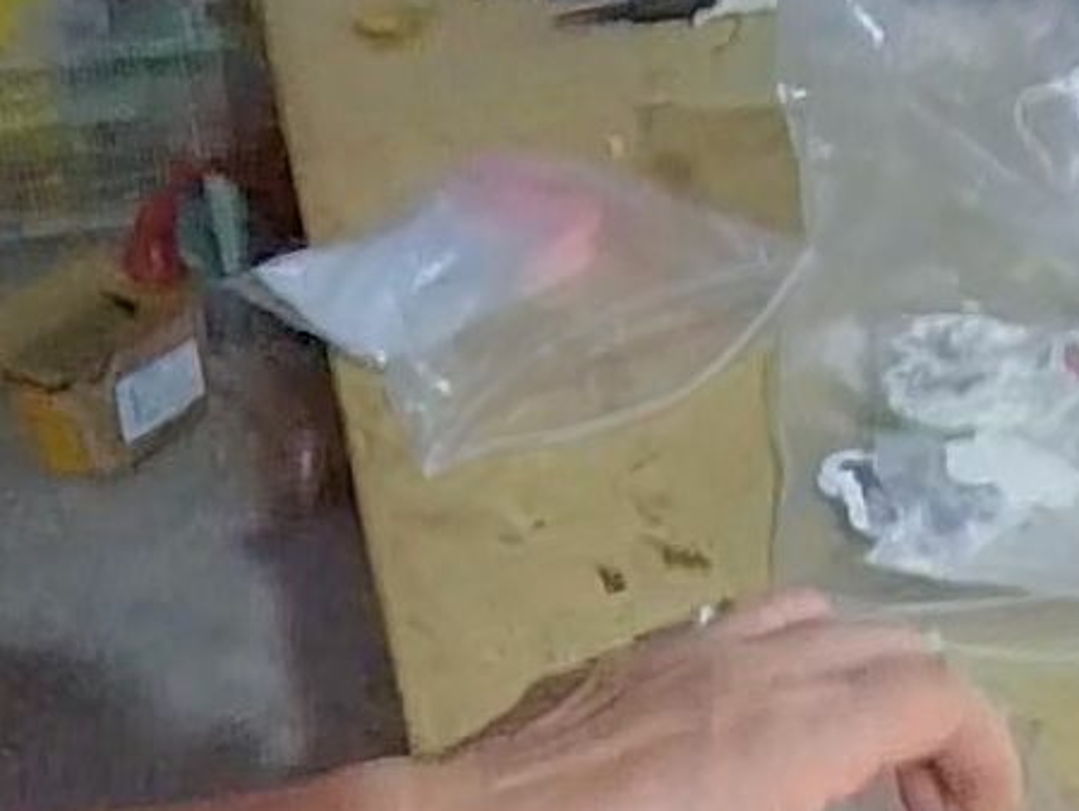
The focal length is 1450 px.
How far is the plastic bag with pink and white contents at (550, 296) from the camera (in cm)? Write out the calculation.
Edges: (239, 288), (793, 247)
Real size ≈ 22.8 cm
Size in the image = √((793 - 239)² + (288 - 247)²) = 556 px
Distance = focal length × real size / size in the image = 1450 × 22.8 / 556 = 59.5 cm
